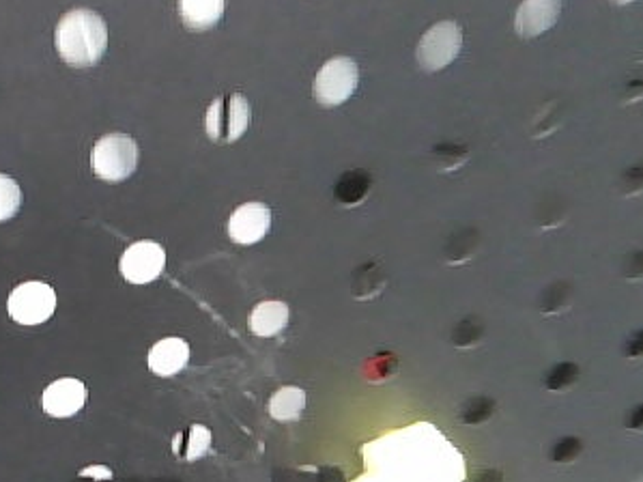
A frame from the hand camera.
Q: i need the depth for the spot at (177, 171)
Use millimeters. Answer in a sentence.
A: The spot at (177, 171) has a depth from the camera of 141 mm.
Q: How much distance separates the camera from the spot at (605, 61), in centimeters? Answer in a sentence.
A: The distance from the camera to the spot at (605, 61) is 16.5 cm.
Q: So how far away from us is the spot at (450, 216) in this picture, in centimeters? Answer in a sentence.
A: The camera sees the spot at (450, 216) at a depth of 16.4 cm.
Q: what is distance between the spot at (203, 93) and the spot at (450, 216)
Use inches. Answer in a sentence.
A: Between the spot at (203, 93) and the spot at (450, 216), the distance is 1.8 in.
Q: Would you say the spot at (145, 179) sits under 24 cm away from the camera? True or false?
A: True.
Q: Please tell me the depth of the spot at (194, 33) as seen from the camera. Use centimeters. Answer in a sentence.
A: The distance from the camera to the spot at (194, 33) is 13.6 cm.
